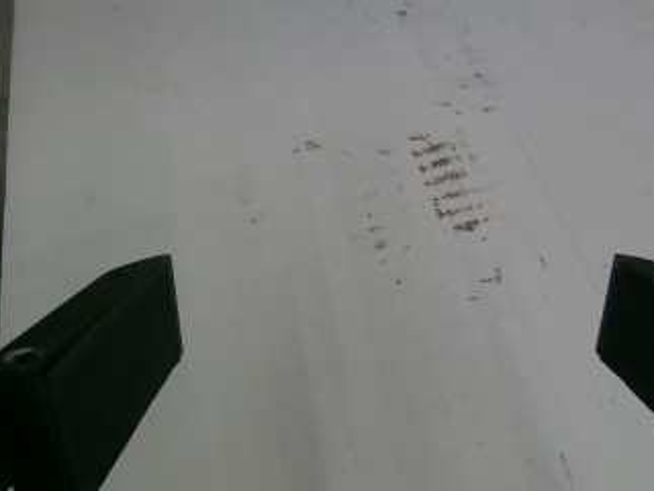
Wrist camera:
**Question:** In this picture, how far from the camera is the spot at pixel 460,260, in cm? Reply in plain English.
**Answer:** The spot at pixel 460,260 sits about 24.3 centimetres away.

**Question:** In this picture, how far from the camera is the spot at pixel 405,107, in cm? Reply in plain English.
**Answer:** The spot at pixel 405,107 sits about 28.7 centimetres away.

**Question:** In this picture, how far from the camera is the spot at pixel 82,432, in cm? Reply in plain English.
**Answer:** The spot at pixel 82,432 sits about 6.4 centimetres away.

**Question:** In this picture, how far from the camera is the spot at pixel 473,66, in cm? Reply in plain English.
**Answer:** The spot at pixel 473,66 sits about 31.2 centimetres away.

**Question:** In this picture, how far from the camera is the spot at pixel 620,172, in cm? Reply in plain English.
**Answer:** The spot at pixel 620,172 sits about 28.4 centimetres away.

